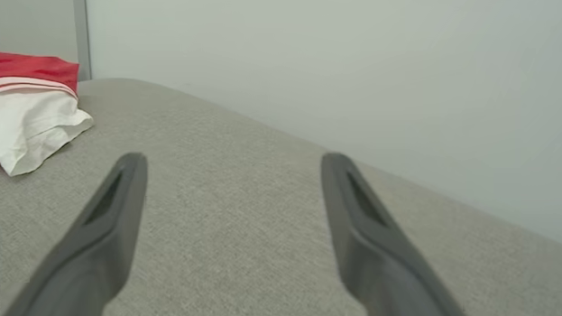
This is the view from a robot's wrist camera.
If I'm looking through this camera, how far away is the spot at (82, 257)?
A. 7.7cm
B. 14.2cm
A. 7.7cm
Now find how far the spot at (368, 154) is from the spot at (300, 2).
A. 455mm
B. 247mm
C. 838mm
B. 247mm
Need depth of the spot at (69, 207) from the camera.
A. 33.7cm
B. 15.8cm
A. 33.7cm
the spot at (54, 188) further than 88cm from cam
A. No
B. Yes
A. No
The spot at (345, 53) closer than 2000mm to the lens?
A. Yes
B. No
A. Yes
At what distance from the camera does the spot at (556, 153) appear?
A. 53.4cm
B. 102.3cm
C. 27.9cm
A. 53.4cm
